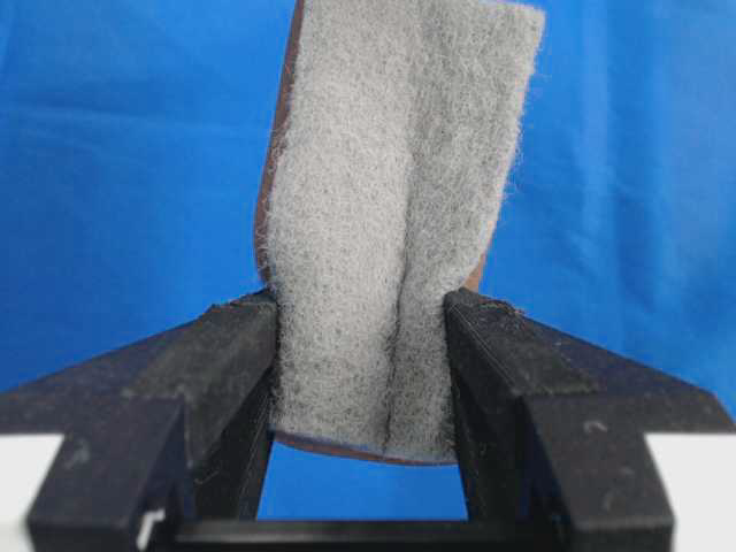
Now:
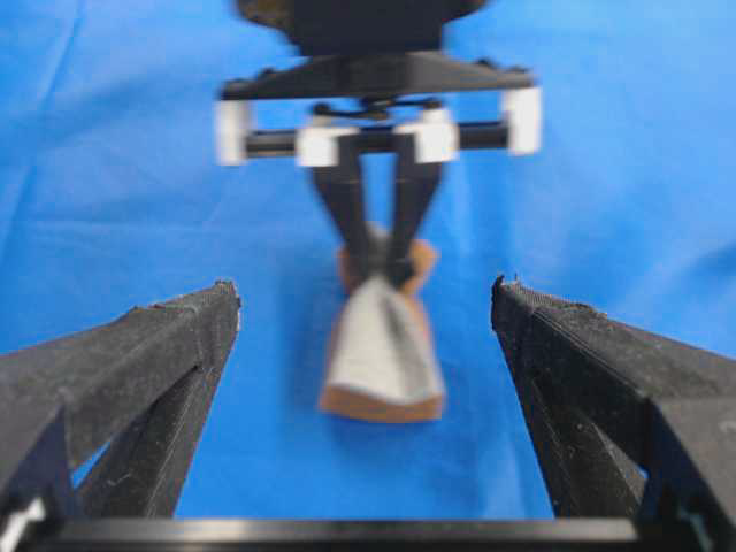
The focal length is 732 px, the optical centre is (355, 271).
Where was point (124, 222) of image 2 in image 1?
[142, 111]
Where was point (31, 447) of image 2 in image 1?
on the gripper
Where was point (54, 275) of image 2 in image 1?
[53, 185]
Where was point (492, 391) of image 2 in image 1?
hidden
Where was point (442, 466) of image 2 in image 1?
hidden
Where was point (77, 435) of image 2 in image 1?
on the gripper
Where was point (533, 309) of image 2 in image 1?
on the gripper
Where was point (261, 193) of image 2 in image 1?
hidden
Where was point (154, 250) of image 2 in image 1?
[182, 155]
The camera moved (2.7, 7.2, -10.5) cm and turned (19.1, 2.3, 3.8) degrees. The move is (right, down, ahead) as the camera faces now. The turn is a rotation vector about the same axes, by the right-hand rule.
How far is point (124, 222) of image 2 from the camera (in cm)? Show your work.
Same point in image 1: (142, 111)
Lens distortion: small
With the camera's turn undone = (142, 111) rotated by (-19.1, -2.3, -3.8) degrees = (111, 373)
Disparity in y = 373 - 222 = 151 px
Pixels from centre = 373 - 271 = 102 px
Depth = (focal length * move down - pixels from centre * move ahead) / disparity = (732 * 7.2 - 102 * (-10.5)) / 151 = (5270.4 - (-1071)) / 151 = 6341.4 / 151 = 42.0 cm
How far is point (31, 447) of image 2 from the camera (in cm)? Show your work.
Same point in image 1: it moves with the camera, so can't triangulate
Estimated depth: about 9.0 cm
